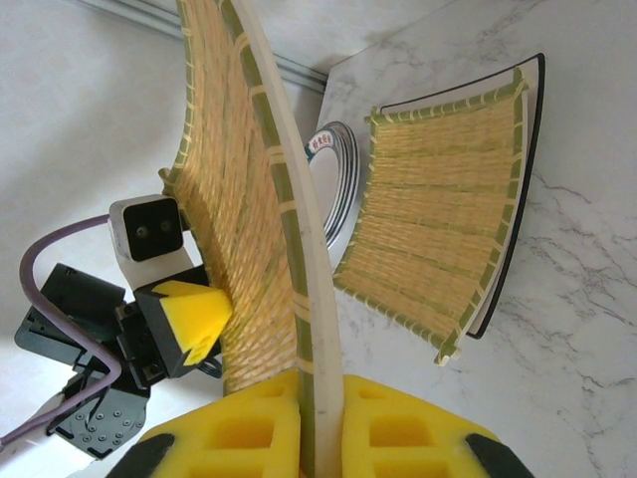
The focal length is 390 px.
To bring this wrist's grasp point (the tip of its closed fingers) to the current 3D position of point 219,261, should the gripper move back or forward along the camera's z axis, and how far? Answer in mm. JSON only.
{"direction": "forward", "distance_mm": 150}

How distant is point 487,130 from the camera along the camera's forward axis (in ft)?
1.029

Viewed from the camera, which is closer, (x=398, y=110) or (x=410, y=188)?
(x=410, y=188)

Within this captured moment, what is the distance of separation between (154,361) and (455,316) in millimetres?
222

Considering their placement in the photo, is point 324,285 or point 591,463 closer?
point 324,285

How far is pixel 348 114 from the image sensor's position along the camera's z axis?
601 millimetres

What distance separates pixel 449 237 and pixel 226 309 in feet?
0.672

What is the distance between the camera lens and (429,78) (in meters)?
0.434

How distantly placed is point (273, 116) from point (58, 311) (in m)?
0.287

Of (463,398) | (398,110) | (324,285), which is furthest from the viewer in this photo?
(398,110)

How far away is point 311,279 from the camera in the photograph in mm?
76

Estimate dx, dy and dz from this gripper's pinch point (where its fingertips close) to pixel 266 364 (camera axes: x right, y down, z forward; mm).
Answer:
(-25, 22, 92)

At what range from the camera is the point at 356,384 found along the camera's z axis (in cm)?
8.2

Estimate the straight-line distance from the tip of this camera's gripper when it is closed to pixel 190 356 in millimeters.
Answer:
161

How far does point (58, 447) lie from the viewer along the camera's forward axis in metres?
0.329

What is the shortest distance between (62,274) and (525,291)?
356 millimetres

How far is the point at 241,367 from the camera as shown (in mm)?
220

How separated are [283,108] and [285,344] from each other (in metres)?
0.105

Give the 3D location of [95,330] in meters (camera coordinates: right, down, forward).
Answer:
(-0.178, 0.070, 0.309)

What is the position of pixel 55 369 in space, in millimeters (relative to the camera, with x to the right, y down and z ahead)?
(-449, 218, 662)

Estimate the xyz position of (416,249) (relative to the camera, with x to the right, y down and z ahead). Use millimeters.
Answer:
(94, 7, 373)

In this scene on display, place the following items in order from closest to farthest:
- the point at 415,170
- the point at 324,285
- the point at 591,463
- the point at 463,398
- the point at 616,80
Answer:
1. the point at 324,285
2. the point at 591,463
3. the point at 616,80
4. the point at 463,398
5. the point at 415,170

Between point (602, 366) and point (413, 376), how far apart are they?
0.558 ft

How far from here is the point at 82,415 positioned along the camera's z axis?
12.72 inches

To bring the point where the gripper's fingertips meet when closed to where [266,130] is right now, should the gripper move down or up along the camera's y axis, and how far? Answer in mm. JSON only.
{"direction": "up", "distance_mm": 61}

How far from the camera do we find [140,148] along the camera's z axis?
0.667 m

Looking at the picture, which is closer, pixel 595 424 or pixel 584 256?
pixel 595 424
